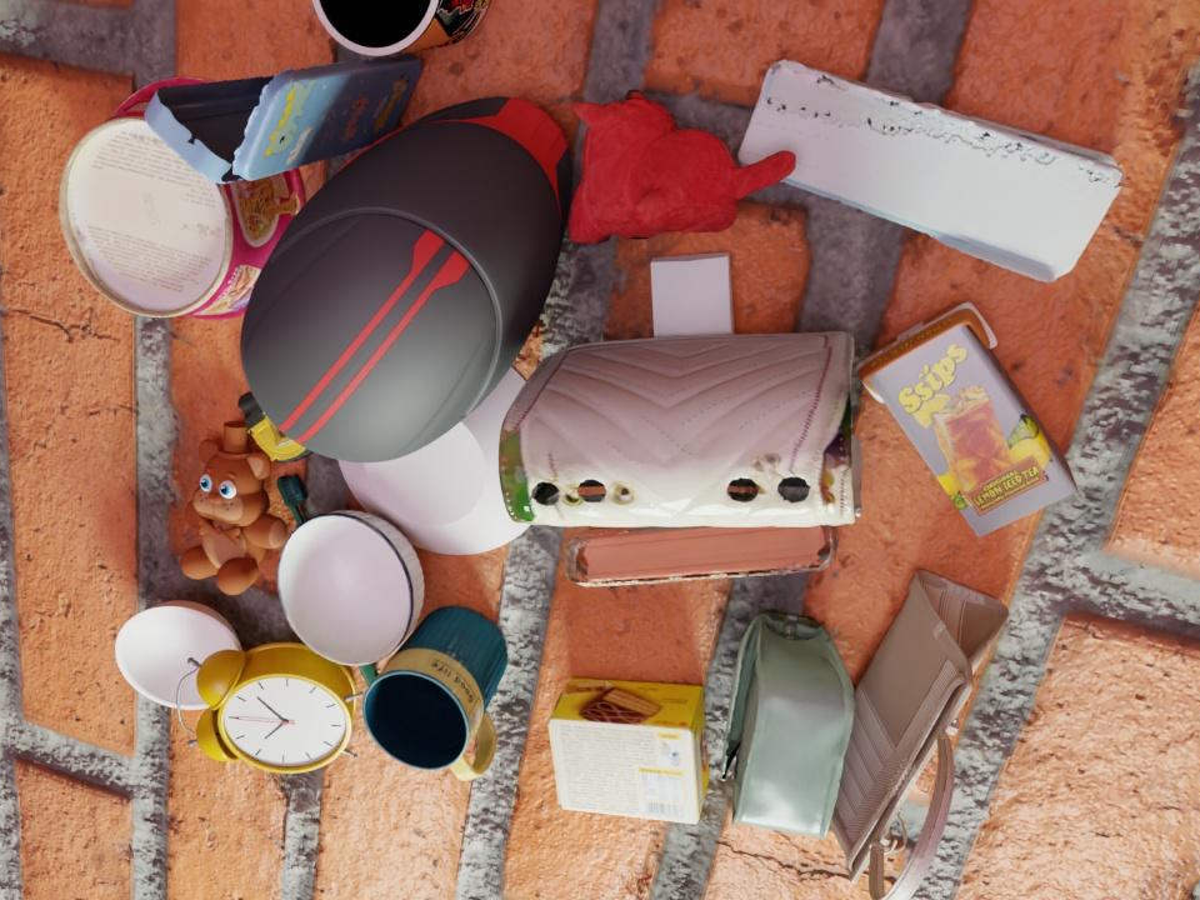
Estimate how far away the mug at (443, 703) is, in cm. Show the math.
Endpoints: (458, 606), (460, 778)
True size ≈ 13.0 cm
Size in pixels = √((460 − 458)² + (778 − 606)²) = 172 px
Focal length ≈ 1150 px
Depth = focal length × true size / size in pixels = 1150 × 13.0 / 172 = 86.9 cm
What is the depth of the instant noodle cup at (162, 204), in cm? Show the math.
Endpoints: (75, 145), (247, 303)
True size ≈ 16.6 cm
Size in pixels = √((247 − 75)² + (303 − 145)²) = 234 px
Depth = focal length × true size / size in pixels = 1150 × 16.6 / 234 = 81.6 cm
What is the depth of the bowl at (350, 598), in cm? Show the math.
Endpoints: (352, 510), (352, 667)
True size ≈ 12.0 cm
Size in pixels = 667 − 510 = 157 px
Depth = focal length × true size / size in pixels = 1150 × 12.0 / 157 = 87.9 cm
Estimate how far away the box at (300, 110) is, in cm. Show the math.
Endpoints: (145, 119), (417, 82)
True size ≈ 16.3 cm
Size in pixels = √((417 − 145)² + (119 − 82)²) = 275 px
Depth = focal length × true size / size in pixels = 1150 × 16.3 / 275 = 68.2 cm
